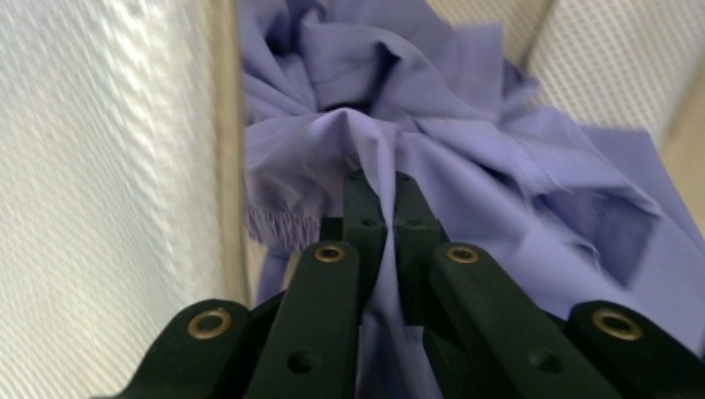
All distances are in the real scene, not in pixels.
Going straight from pixel (632,25) to pixel (685,240) covers 11.1 cm.
In camera coordinates, pixel (474,285) has a depth of 6.3 cm.
Pixel (448,349) and pixel (474,285) are 1.8 cm apart.
Ranking pixel (340,323) and pixel (685,240) by depth, the farther comes out as pixel (685,240).
The photo places pixel (632,25) at a depth of 18.1 cm.
Out of pixel (448,349) and pixel (650,231), the one further from the camera is pixel (650,231).
The z-distance from the camera to pixel (483,276) is 6.6 cm.
Straight-line distance, pixel (650,231) to pixel (340,323): 15.5 cm.
